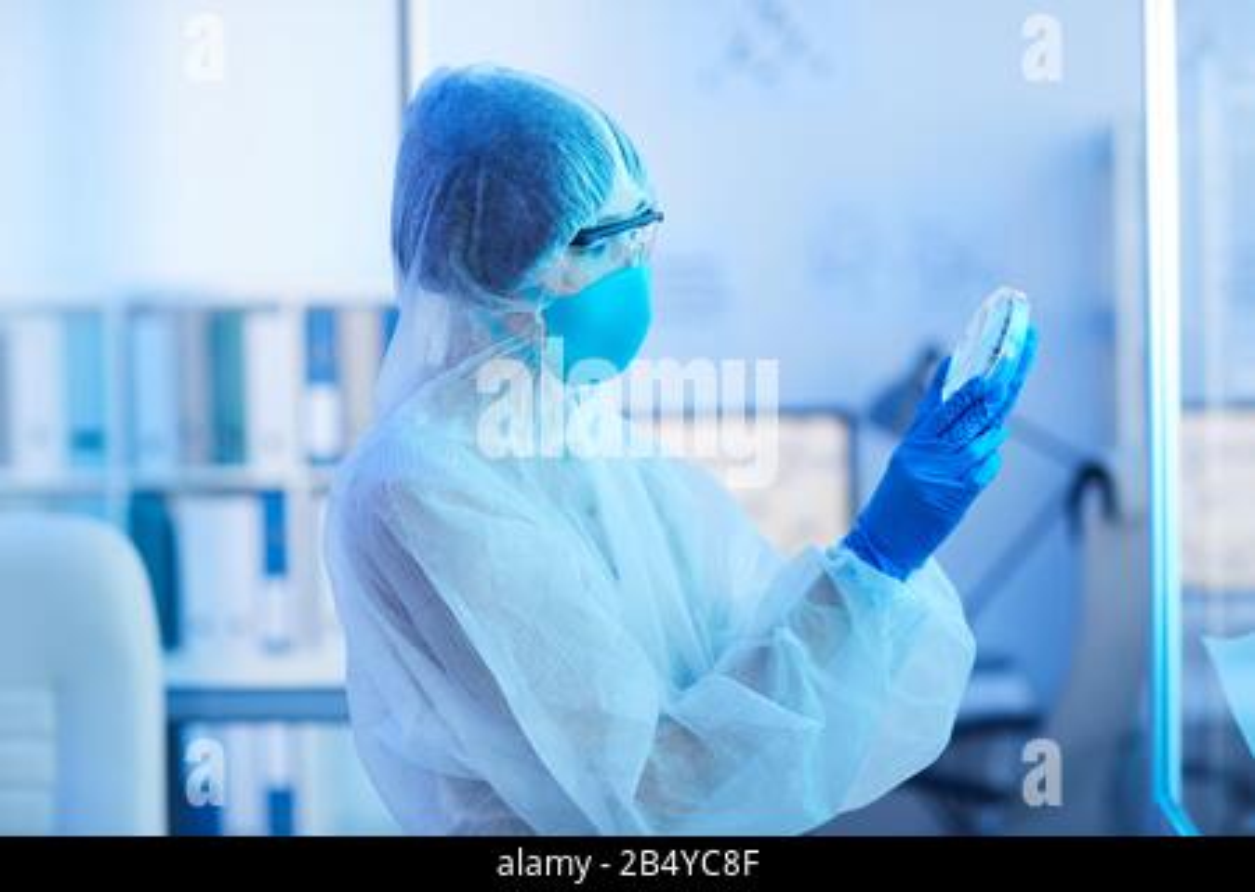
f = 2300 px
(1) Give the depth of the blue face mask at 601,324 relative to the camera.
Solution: 174.7 cm
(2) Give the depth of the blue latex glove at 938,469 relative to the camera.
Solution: 170.8 cm
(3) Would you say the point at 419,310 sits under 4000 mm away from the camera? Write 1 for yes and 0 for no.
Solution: 1
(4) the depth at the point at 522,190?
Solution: 168.7 cm
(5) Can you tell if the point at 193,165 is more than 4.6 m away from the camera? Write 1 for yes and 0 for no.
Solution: 0
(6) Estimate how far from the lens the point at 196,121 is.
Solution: 196.5 cm
